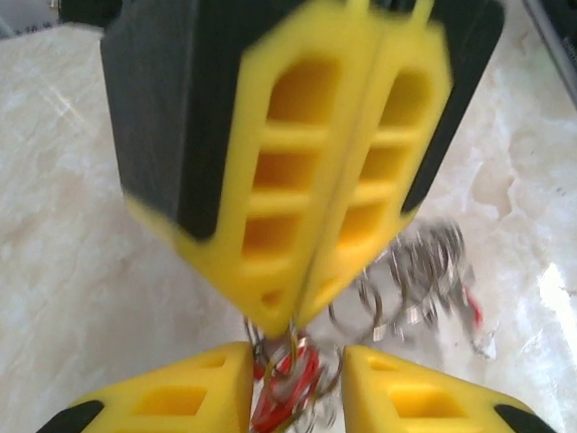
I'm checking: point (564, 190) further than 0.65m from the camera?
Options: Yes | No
No

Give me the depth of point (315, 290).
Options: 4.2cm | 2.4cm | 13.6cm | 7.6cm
7.6cm

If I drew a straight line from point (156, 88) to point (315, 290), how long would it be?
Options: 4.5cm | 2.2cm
4.5cm

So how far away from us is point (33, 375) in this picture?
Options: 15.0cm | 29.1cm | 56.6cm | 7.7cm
29.1cm

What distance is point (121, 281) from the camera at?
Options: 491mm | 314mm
314mm

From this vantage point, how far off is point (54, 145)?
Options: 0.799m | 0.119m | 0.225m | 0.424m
0.424m

